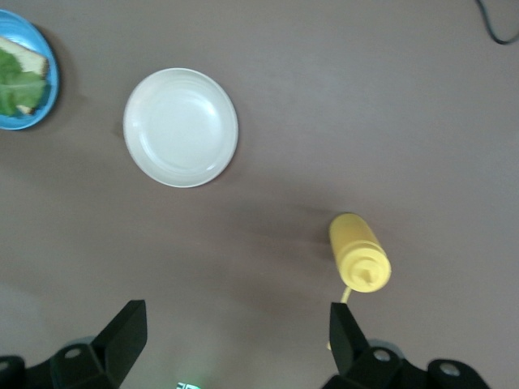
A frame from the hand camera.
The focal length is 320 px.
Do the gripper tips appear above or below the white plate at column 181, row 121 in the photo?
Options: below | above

below

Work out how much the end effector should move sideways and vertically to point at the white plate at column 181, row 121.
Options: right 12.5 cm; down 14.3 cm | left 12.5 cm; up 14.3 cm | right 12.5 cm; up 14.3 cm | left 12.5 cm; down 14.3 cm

left 12.5 cm; up 14.3 cm

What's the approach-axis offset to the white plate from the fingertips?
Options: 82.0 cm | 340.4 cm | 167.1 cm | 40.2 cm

40.2 cm

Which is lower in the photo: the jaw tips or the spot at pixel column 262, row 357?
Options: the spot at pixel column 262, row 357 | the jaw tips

the spot at pixel column 262, row 357

